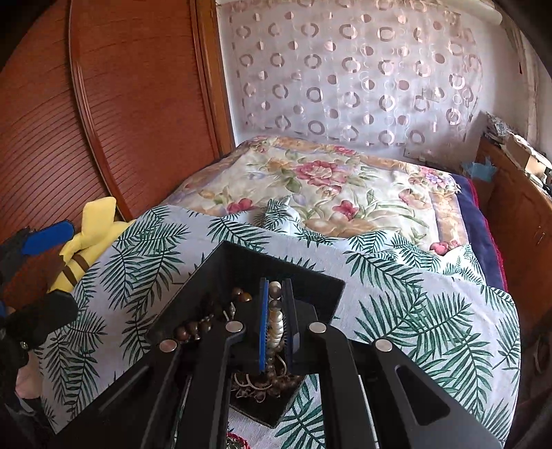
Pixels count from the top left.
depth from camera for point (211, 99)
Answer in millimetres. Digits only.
1026
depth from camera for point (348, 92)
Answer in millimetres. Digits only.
1434
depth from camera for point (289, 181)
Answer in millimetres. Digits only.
939
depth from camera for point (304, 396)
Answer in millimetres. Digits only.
144
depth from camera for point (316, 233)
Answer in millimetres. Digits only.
675
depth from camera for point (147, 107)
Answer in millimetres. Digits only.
699
